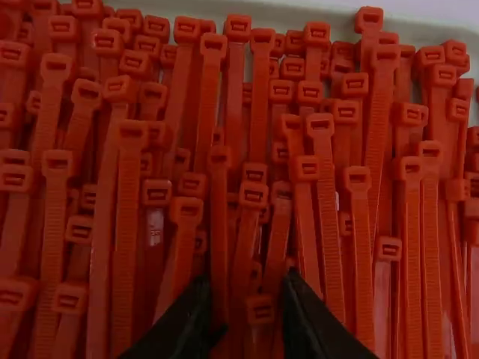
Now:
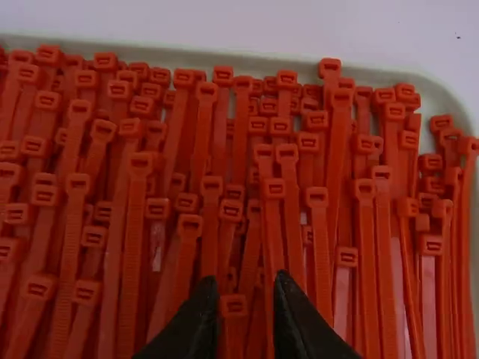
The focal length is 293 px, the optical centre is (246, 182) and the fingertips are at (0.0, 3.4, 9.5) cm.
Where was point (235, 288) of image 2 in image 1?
[259, 289]
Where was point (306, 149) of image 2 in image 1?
[343, 121]
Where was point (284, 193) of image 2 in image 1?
[318, 173]
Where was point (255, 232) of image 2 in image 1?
[282, 220]
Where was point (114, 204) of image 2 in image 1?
[100, 187]
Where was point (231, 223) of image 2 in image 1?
[253, 210]
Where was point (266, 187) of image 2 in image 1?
[297, 166]
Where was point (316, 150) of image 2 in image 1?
[355, 122]
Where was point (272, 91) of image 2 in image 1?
[296, 49]
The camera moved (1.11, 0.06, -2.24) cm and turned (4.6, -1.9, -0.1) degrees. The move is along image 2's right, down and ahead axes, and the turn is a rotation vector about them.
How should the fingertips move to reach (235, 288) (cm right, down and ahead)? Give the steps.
Match in image 1: (259, 289)
Lens distortion: small
Without the rotation = (259, 289) rotated by (-4.6, 1.9, 0.1) degrees = (269, 317)
Shift in x = 269 - 235 = 34 px
Pixels from centre = 269 - 246 = 23 px
Depth = (focal length * move right - pixels from centre * move ahead) / shift = (293 * 1.11 - 23 * (-2.24)) / 34 = (325.23 - (-51.52)) / 34 = 376.75 / 34 = 11.1 cm
Right of the camera = (x - centre x) * depth / focal length = (235 - 246) * 11.1 / 293 = -0.4 cm
Down from the camera = (y - centre y) * depth / focal length = (288 - 182) * 11.1 / 293 = 4.0 cm
From the fingertips = (right, down, depth) - fingertips = (-0.4, 4.0, 11.1) - (0.0, 3.4, 9.5) = (-0.4, 0.6, 1.6) cm
Would closing now pinch that exact spot? maybe
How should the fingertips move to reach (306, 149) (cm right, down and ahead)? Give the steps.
Match in image 1: (343, 121)
Lens distortion: small
Without the rotation = (343, 121) rotated by (-4.6, 1.9, 0.1) degrees = (353, 145)
Shift in x = 353 - 306 = 47 px
Pixels from centre = 353 - 246 = 107 px
Depth = (focal length * move right - pixels from centre * move ahead) / shift = (293 * 1.11 - 107 * (-2.24)) / 47 = (325.23 - (-239.68)) / 47 = 564.91 / 47 = 12.0 cm
Right of the camera = (x - centre x) * depth / focal length = (306 - 246) * 12.0 / 293 = 2.5 cm
Down from the camera = (y - centre y) * depth / focal length = (149 - 182) * 12.0 / 293 = -1.4 cm
From the fingertips = (right, down, depth) - fingertips = (2.5, -1.4, 12.0) - (0.0, 3.4, 9.5) = (2.5, -4.8, 2.5) cm
Would closing now pinch that exact spot? no
